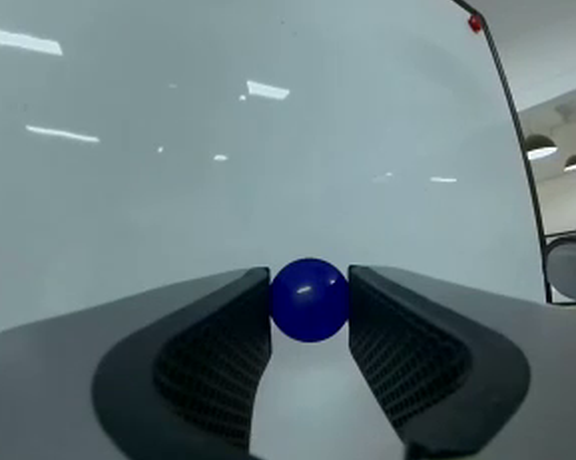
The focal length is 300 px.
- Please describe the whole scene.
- Two dark gripper fingers with a textured mesh pattern reach in from the bottom of the view, with a round blue object between their tips. Behind them is a large, glossy pale surface with a dark edge, reflecting several bright lights. At the right, part of a room with dome-shaped hanging lamps can be seen.
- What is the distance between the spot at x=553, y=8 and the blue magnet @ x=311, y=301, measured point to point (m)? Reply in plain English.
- Between the spot at x=553, y=8 and the blue magnet @ x=311, y=301, the distance is 2.918 meters.
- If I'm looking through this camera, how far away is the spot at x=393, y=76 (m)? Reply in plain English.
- The camera sees the spot at x=393, y=76 at a depth of 0.230 meters.
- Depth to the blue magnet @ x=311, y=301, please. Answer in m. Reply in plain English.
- The blue magnet @ x=311, y=301 appears at a camera distance of 0.112 meters.
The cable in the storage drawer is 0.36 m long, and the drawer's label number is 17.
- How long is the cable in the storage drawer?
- 0.36 m
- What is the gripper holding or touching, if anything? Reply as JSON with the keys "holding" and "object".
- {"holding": true, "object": "round, shiny blue object"}
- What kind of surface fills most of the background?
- It is a smooth, glossy, pale surface that looks like a whiteboard.
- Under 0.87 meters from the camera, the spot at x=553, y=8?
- nope
